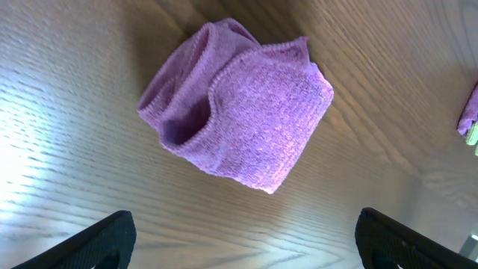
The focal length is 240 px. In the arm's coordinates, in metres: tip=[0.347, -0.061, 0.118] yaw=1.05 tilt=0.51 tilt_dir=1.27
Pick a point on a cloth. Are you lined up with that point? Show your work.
Cloth: at (236, 100)
Going straight down, the gripper lands at: (184, 153)
Error right in the image ~ 0.040 m
Error up in the image ~ 0.029 m
Image right, in the arm's axes = (cos(yaw), sin(yaw)) = (cos(1.05), sin(1.05)) = (0.498, 0.867)
Image up, in the arm's axes = (-sin(yaw), cos(yaw)) = (-0.867, 0.498)
Move = error right * image right + error up * image up = 0.040 * (0.498, 0.867) + 0.029 * (-0.867, 0.498) = (-0.005, 0.049) m
Goal = tip + move = (0.347, -0.061) + (-0.005, 0.049) = (0.342, -0.012) m
Distance to move = sqrt((-0.005)**2 + 0.049**2) = 0.049 m
Lined up (within 0.02 m)? 0.049 >= 0.02, so no
